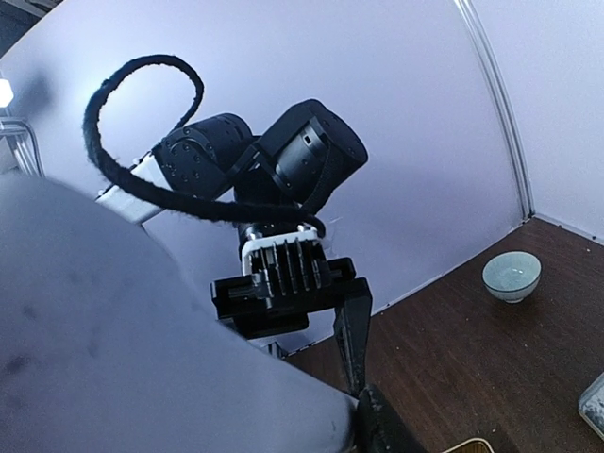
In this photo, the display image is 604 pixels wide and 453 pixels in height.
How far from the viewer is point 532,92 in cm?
51.9

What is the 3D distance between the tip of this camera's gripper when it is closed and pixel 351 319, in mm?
113

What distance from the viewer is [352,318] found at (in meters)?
0.201

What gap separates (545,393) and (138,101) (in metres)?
0.833

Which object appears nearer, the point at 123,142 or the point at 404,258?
the point at 123,142

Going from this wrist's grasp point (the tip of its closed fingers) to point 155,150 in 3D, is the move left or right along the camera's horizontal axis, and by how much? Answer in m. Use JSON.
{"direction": "left", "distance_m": 0.133}

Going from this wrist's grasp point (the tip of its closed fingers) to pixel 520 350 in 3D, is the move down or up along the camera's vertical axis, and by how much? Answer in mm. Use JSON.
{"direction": "down", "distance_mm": 141}

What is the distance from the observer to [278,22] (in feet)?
1.710

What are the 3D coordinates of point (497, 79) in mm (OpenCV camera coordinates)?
(436, -331, 590)

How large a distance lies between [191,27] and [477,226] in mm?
758

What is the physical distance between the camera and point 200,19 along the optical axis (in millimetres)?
500

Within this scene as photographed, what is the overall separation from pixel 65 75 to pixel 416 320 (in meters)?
0.877

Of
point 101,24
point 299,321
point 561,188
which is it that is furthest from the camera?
point 561,188

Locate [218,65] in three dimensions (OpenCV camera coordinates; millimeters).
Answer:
(-165, -297, 533)

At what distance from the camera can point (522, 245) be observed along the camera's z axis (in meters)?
0.594

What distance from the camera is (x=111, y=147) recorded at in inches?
21.57

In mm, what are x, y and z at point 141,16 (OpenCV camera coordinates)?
(-325, -408, 478)

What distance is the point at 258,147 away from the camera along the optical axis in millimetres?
235

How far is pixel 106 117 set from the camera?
52.9 cm

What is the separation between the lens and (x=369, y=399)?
7.4cm

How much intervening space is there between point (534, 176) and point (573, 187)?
0.126 metres

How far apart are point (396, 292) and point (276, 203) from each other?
54.5 cm

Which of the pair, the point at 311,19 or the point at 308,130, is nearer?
the point at 308,130

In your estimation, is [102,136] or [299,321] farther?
[102,136]

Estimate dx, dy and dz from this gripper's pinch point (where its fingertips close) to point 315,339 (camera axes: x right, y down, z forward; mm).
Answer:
(19, 206, 606)

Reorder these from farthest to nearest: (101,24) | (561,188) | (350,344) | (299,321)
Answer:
(561,188)
(101,24)
(299,321)
(350,344)

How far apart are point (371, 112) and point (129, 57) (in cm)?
49.3
